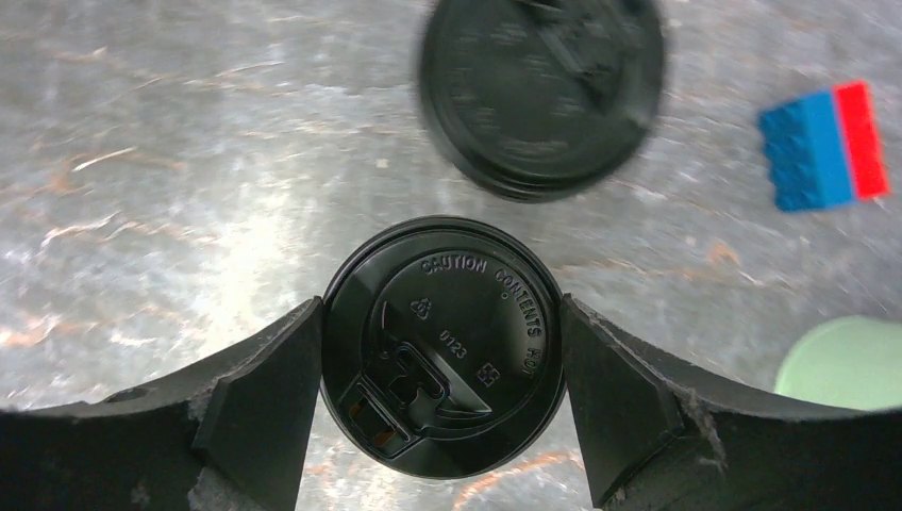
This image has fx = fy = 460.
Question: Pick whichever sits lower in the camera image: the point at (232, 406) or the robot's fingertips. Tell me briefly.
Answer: In the camera image, the point at (232, 406) appears lower than the robot's fingertips.

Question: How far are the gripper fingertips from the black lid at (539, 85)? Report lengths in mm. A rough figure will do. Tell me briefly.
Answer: I'd put it at 80 millimeters.

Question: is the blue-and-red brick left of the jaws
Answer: no

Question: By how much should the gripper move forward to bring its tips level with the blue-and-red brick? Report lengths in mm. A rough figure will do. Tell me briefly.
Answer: 125 millimeters more.

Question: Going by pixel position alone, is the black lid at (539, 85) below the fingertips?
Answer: No.

